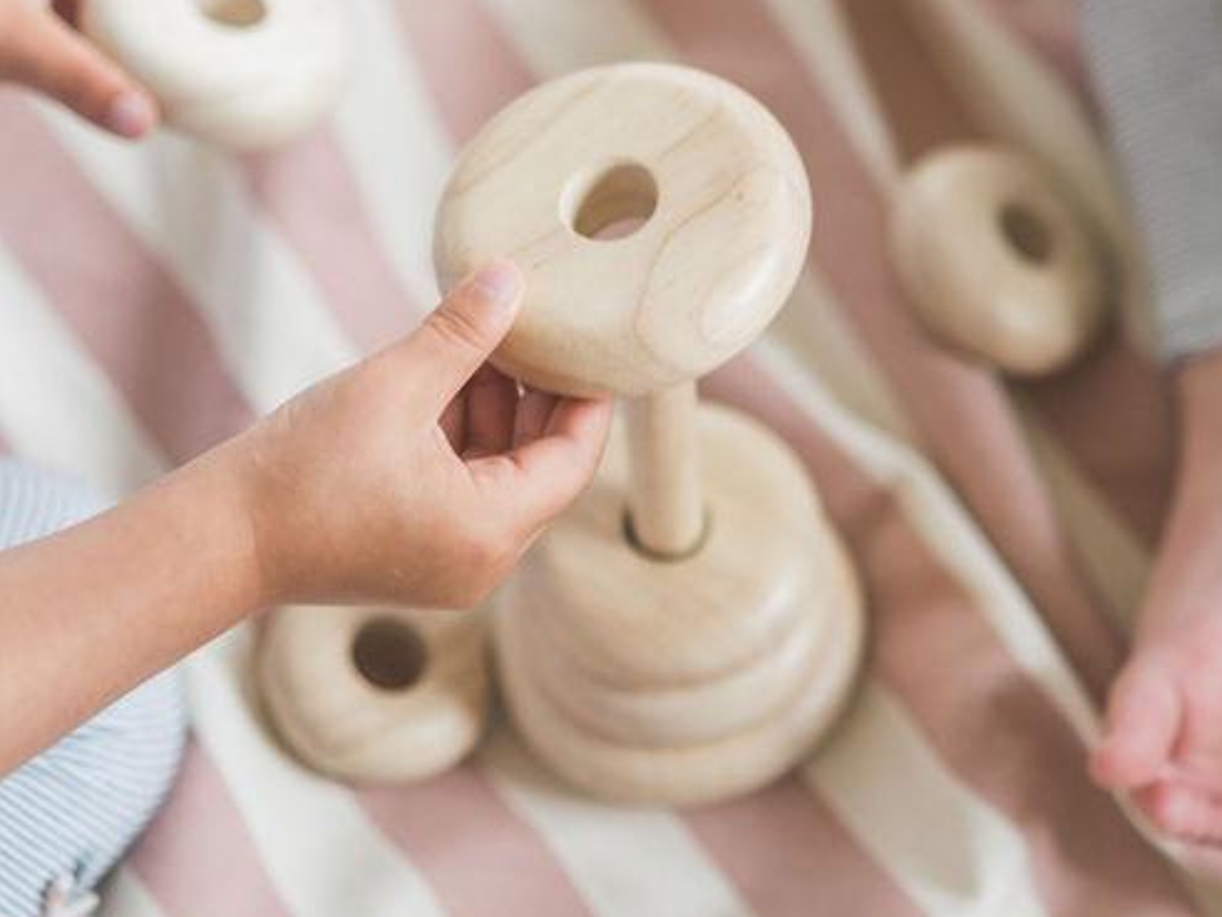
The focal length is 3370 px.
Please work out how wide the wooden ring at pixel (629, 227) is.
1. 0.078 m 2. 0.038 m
1

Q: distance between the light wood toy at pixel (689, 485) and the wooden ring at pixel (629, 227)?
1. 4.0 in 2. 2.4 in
1

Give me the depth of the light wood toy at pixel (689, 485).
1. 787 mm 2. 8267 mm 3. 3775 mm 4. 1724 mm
1

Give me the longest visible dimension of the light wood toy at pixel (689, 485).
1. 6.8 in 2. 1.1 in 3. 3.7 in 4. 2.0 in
1

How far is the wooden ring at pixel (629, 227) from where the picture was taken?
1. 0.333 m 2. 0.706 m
2

